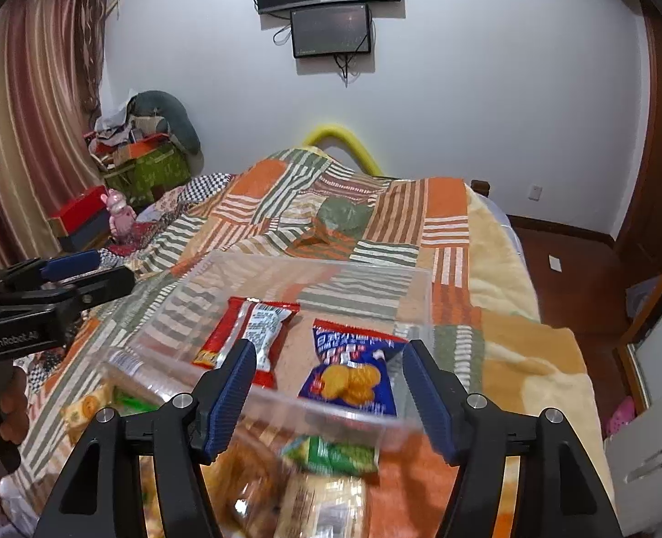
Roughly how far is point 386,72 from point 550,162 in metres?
1.095

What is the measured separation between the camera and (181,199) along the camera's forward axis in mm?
1041

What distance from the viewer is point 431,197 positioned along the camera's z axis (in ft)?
2.100

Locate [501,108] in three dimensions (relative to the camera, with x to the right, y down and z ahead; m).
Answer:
(0.919, -0.872, 1.138)

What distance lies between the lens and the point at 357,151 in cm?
147.2

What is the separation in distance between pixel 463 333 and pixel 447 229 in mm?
342

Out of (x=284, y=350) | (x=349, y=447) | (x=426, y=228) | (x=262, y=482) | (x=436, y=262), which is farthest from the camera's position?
(x=426, y=228)

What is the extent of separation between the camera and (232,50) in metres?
1.180

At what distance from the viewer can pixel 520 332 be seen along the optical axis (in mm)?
272

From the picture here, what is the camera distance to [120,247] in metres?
0.862

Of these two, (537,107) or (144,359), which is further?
(537,107)

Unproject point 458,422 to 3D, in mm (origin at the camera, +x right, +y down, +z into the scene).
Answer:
(36, 43, 66)

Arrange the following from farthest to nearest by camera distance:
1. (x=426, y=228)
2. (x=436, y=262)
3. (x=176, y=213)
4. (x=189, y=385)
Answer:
(x=176, y=213), (x=426, y=228), (x=436, y=262), (x=189, y=385)

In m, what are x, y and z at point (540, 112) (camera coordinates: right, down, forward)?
(1.170, -0.884, 1.064)

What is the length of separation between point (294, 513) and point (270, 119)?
1698 millimetres

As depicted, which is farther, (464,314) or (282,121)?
(282,121)

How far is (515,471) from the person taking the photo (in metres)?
0.149

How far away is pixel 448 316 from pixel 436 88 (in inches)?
54.54

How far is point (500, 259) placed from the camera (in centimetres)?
46.0

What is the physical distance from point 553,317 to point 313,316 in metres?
1.207

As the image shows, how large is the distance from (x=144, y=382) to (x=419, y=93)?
1.566 m

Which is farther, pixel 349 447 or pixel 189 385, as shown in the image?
pixel 189 385

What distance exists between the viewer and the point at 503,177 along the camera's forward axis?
1387 mm
